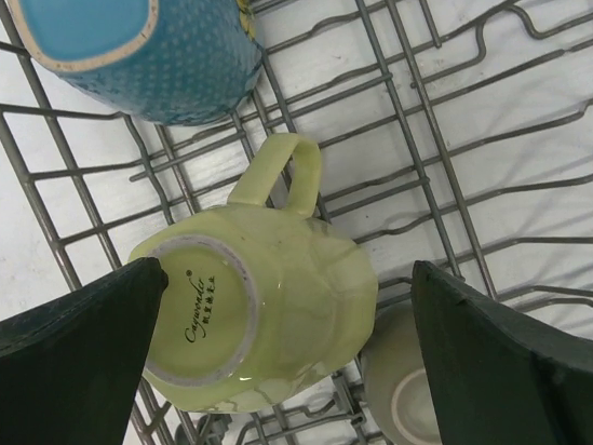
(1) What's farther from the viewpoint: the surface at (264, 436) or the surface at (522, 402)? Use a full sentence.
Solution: When the surface at (264, 436) and the surface at (522, 402) are compared by camera distance, the farther is the surface at (264, 436).
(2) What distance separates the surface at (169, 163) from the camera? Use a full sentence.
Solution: The distance between the lens and the surface at (169, 163) is 26.0cm.
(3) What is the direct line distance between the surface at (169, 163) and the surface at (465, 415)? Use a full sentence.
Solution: Measured in 3D, the distance from the surface at (169, 163) to the surface at (465, 415) is 20.6cm.
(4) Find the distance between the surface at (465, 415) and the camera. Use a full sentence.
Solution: The distance from the camera to the surface at (465, 415) is 9.9cm.
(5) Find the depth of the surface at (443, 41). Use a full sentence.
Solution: The surface at (443, 41) has a depth from the camera of 24.0cm.
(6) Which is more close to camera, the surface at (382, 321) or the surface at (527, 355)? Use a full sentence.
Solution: From the camera's viewpoint, the closer of the surface at (382, 321) and the surface at (527, 355) is the surface at (527, 355).
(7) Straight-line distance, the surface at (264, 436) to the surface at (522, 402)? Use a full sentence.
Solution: The direct distance between the surface at (264, 436) and the surface at (522, 402) works out to 24.2cm.
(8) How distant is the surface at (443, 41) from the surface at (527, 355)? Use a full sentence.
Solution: The surface at (527, 355) and the surface at (443, 41) sit about 20.6cm from each other.
